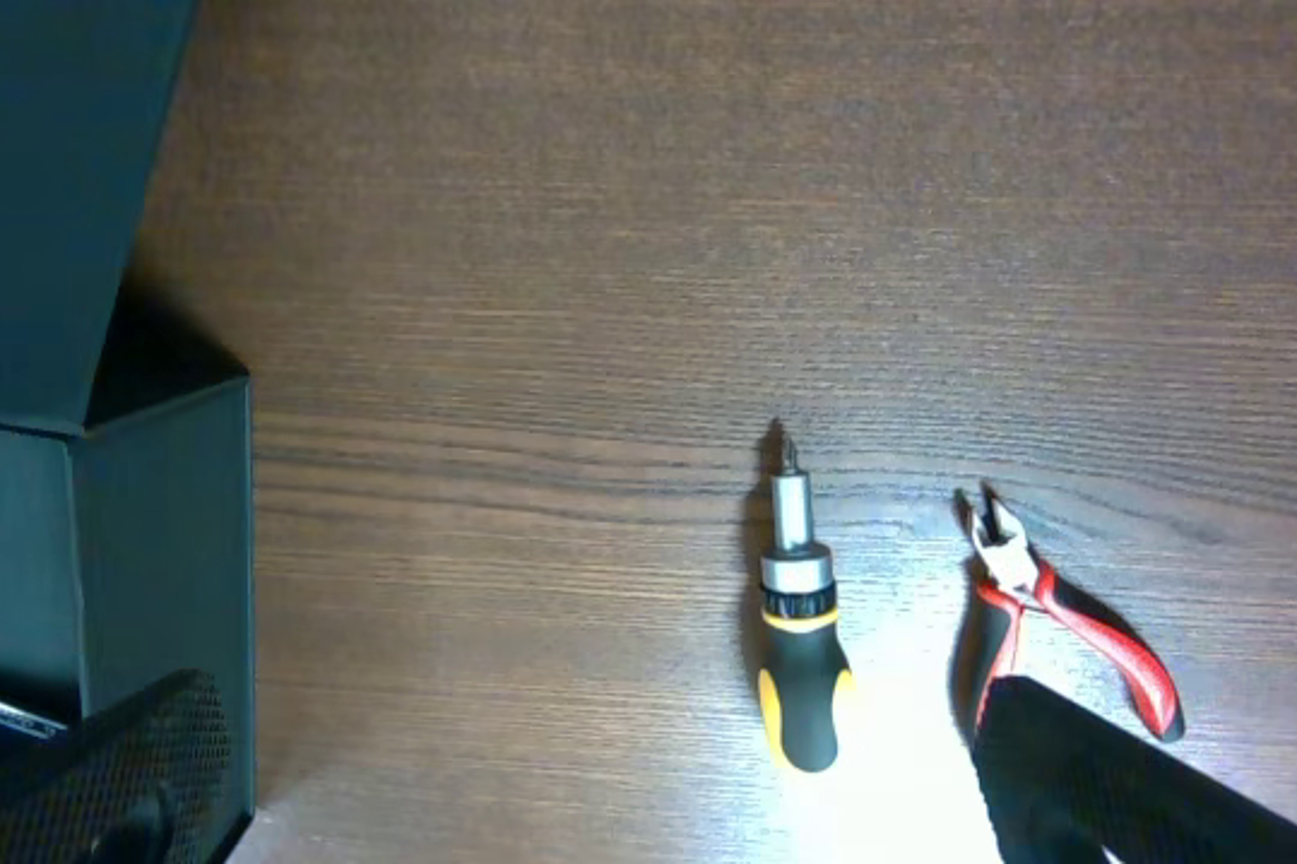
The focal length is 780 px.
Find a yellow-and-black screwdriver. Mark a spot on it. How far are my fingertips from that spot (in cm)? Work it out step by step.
Where the fingertips would meet: pixel (597, 714), depth ≈ 9.5 cm
Yellow-and-black screwdriver: pixel (807, 675), depth ≈ 24.5 cm
Ahead = object depth − fingertip depth = 24.5 − 9.5 = 15.0 cm
Right of the fingertips ≈ 6.6 cm
Down from the fingertips ≈ 4.3 cm
Distance = √(ahead² + right² + down²) = √(15.0² + 6.6² + 4.3²) = 16.9 cm
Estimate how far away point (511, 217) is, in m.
0.239
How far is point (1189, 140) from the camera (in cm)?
22.3
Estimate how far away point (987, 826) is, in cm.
28.8
